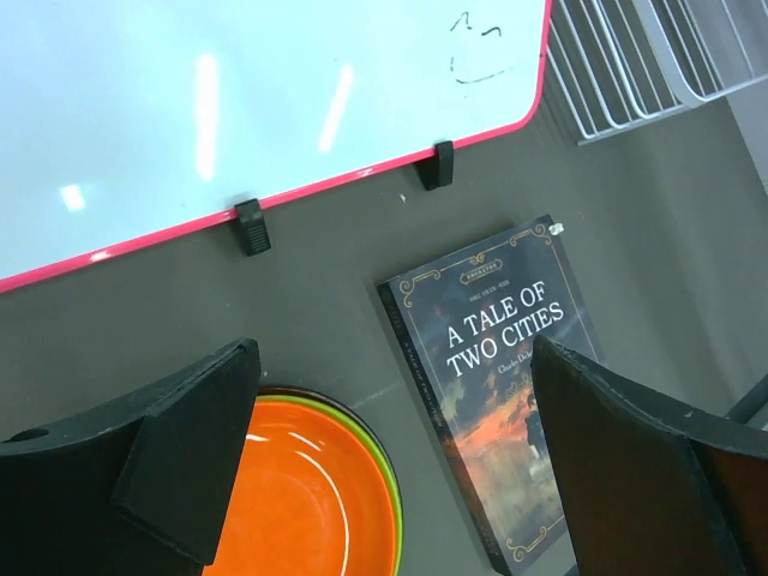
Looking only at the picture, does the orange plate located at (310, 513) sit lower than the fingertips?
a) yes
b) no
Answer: a)
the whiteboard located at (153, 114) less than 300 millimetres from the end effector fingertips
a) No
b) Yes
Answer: b)
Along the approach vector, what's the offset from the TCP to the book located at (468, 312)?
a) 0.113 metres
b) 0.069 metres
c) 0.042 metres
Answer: a)
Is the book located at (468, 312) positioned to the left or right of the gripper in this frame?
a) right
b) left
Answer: a)
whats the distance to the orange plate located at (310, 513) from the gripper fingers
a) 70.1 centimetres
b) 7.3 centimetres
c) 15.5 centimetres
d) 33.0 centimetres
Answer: c)
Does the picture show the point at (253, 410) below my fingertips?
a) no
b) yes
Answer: b)
